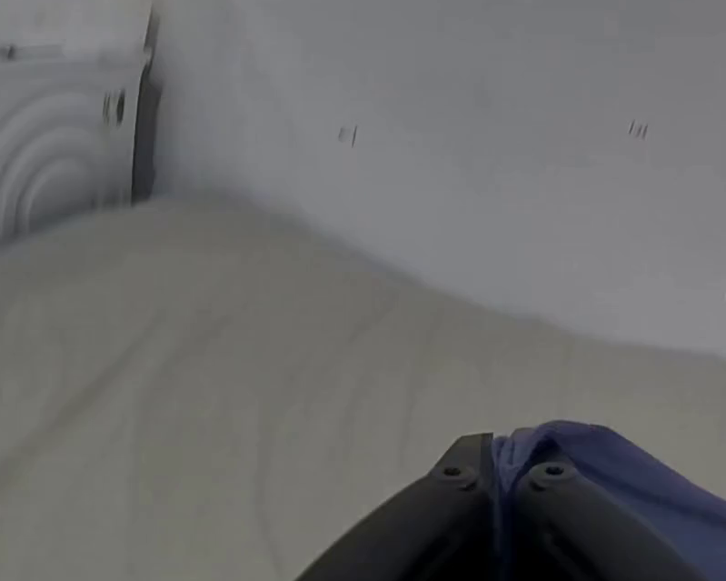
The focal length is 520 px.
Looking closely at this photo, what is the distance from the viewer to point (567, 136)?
996 mm

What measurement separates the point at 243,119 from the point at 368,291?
59.9cm

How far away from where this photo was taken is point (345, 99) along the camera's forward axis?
3.849 feet

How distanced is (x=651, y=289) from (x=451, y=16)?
0.77m

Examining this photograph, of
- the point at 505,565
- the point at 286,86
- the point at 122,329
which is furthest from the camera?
the point at 286,86

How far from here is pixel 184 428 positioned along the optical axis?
649 millimetres

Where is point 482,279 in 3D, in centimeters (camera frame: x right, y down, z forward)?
(27.7, -2.4, 118.7)

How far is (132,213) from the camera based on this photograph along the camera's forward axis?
116.4cm

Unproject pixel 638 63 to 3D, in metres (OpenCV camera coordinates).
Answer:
(0.554, -0.469, 0.879)

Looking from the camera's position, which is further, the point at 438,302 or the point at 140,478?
the point at 438,302

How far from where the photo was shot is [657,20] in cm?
83.0

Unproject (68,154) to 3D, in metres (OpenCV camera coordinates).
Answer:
(-0.731, -0.291, 1.119)

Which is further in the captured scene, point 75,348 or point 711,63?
point 711,63

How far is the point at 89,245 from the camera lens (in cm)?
98.3

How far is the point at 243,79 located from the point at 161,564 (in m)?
1.14

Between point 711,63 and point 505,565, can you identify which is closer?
point 505,565

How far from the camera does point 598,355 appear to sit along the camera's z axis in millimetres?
983

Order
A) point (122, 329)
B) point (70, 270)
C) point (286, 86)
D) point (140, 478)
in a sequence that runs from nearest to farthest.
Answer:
point (140, 478) < point (122, 329) < point (70, 270) < point (286, 86)

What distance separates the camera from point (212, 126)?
135.9cm

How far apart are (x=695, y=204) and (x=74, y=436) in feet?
3.89

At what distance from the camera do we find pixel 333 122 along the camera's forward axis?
120.5cm

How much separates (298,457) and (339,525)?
0.11m

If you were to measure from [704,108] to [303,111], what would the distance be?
3.087 ft
